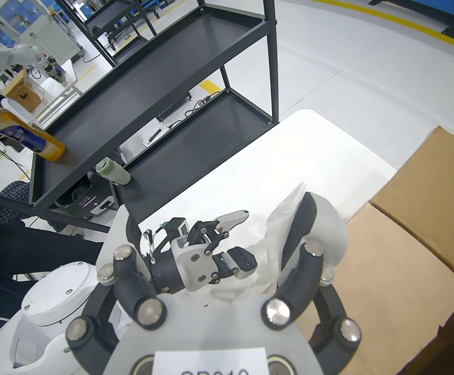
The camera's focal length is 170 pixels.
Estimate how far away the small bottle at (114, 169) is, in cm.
70.8
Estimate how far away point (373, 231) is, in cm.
16.6
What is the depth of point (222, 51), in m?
0.399
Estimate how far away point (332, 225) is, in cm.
8.2
